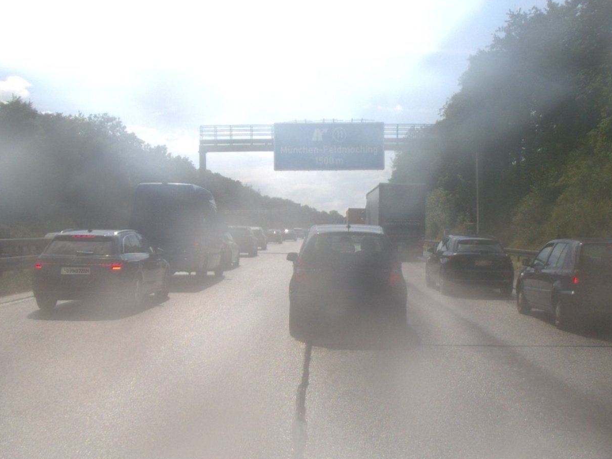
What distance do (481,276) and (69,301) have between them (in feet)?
31.1

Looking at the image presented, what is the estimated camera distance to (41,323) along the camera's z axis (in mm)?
13993

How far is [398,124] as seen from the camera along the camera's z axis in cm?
5930

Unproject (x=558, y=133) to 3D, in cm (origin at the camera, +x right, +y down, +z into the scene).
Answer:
(2055, -742, 6570)

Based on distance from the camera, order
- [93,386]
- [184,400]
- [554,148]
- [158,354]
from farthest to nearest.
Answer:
[554,148] → [158,354] → [93,386] → [184,400]

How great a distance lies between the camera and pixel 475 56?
196ft

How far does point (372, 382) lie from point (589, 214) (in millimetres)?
32908

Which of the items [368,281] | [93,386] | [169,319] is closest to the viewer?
[93,386]

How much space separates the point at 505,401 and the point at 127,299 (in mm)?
8896

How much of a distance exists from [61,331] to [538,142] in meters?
51.0

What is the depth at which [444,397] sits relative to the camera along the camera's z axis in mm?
7503

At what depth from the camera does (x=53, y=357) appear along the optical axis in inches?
394

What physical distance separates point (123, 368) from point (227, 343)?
2.29 metres

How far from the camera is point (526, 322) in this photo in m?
14.0

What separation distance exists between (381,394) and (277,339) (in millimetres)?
3943

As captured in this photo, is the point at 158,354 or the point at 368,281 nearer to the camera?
the point at 158,354

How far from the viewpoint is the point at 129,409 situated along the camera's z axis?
23.3 feet

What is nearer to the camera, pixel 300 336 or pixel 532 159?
pixel 300 336

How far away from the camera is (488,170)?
6886 centimetres

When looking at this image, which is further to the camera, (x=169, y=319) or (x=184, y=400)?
(x=169, y=319)

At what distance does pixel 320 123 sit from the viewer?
2350 inches

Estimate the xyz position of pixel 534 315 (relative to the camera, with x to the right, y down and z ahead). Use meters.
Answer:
(4.23, 1.52, 14.93)

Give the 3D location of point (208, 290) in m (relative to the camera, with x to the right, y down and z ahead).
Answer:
(-2.42, 1.45, 20.61)
